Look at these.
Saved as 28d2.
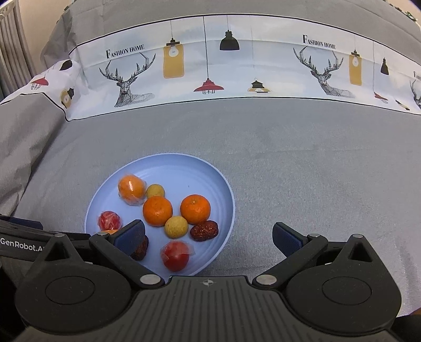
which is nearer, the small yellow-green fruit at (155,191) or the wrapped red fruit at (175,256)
The wrapped red fruit.

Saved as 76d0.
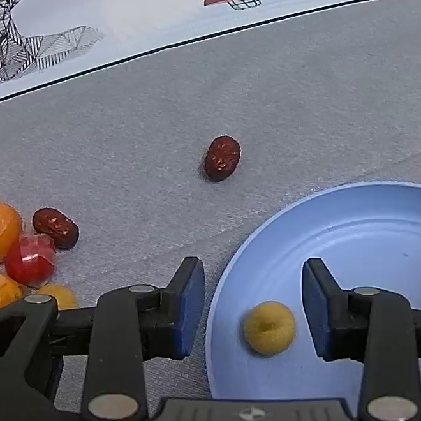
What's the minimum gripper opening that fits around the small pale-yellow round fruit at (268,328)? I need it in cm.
2.9 centimeters.

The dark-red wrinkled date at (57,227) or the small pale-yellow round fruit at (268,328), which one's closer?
The small pale-yellow round fruit.

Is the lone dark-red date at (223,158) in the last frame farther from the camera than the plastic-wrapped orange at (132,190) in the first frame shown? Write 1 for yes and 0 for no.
1

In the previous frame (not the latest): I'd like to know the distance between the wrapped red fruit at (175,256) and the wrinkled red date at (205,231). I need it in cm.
4.5 centimeters.

